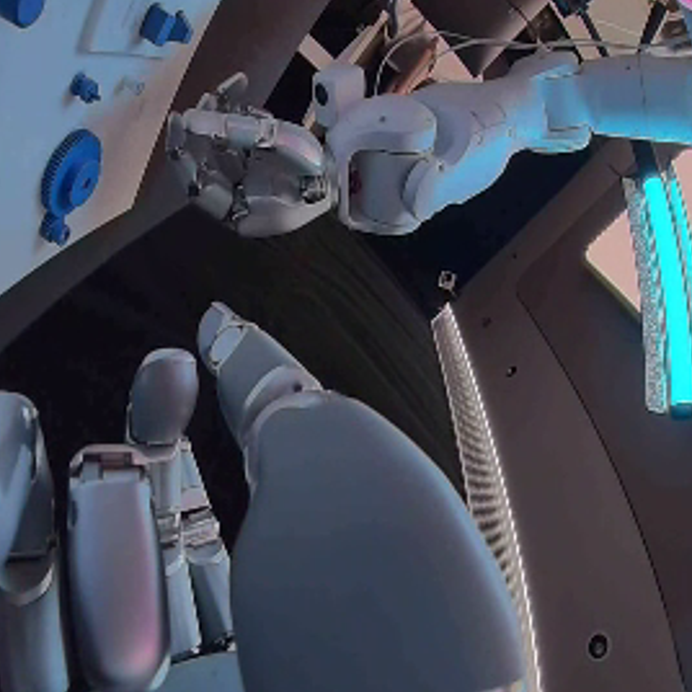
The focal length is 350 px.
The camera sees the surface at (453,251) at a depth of 120.2 in.
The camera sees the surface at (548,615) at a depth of 46.6 in.
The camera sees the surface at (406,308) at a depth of 114.0 in.
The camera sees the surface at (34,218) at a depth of 8.0 in.
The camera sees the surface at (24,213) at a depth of 7.3 in.
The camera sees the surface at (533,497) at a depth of 62.2 in.
